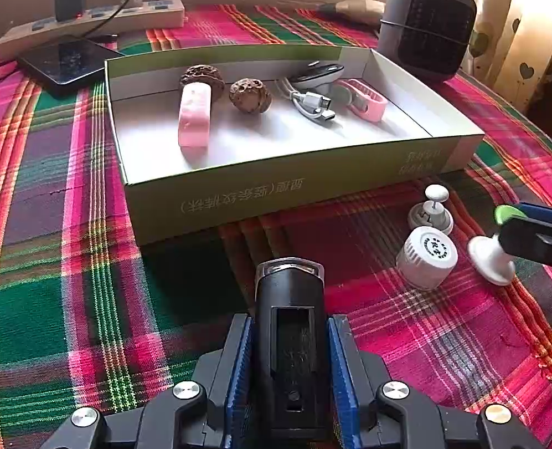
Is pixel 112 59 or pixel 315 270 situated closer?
pixel 315 270

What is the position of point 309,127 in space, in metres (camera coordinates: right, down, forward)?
(0.023, -0.068, 0.233)

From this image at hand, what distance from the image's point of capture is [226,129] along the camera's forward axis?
0.215 meters

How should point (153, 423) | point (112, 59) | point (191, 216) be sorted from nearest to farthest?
point (153, 423)
point (191, 216)
point (112, 59)

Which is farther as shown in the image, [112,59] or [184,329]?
[112,59]

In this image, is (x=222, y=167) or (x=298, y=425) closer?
(x=298, y=425)

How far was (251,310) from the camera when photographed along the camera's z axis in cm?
13.5

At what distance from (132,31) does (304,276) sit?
1.274ft

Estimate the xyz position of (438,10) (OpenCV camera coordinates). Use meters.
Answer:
(0.180, -0.245, 0.299)

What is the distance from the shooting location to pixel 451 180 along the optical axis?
0.728 ft

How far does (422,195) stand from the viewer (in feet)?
0.666

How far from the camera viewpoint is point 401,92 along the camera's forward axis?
278 mm

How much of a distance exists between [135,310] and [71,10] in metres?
0.413

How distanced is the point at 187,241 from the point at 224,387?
84 millimetres

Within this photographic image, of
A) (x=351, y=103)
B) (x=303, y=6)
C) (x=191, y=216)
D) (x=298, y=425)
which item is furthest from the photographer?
(x=303, y=6)

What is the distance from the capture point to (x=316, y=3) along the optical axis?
56.1 centimetres

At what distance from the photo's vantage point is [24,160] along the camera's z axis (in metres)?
0.174

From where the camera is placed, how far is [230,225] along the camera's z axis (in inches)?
6.32

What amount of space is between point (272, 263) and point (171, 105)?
159 millimetres

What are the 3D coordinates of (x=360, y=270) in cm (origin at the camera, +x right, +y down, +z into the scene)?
(4.0, 2.2, 15.6)

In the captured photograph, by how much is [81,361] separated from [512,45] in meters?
1.085

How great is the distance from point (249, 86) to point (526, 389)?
238 millimetres

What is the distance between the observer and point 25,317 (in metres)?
0.112
